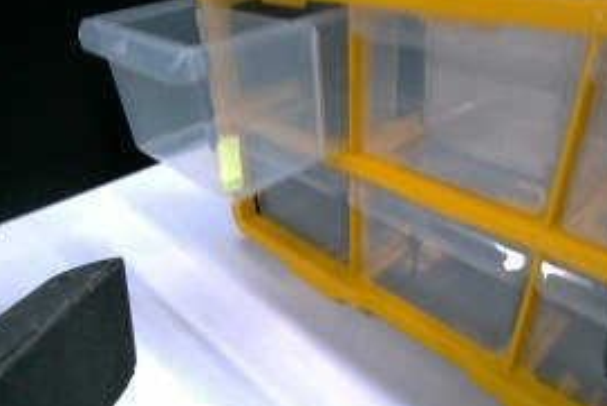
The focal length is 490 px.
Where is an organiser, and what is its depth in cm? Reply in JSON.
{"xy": [471, 90], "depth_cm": 22.4}
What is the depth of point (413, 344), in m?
0.324
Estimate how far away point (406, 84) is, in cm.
24.9
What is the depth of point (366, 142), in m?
0.287
